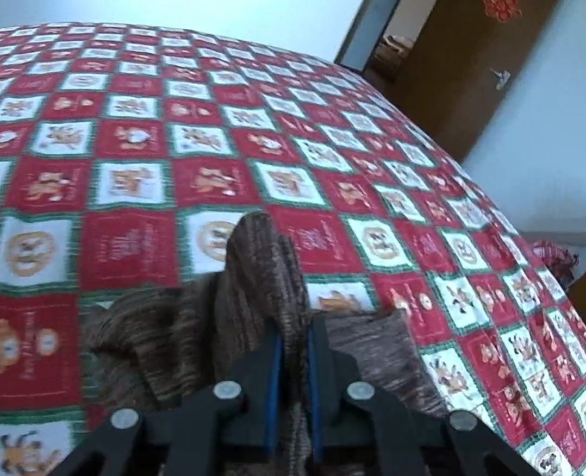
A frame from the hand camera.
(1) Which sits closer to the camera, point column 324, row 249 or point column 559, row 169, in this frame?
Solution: point column 324, row 249
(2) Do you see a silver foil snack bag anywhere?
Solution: no
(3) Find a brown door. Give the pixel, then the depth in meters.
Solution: column 473, row 52, 1.89 m
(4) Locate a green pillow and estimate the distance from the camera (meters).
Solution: can't see any green pillow
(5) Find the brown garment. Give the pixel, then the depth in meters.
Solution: column 261, row 286, 0.11 m
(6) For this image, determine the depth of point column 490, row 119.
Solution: 1.89 m
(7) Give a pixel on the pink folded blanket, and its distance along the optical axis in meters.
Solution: not found
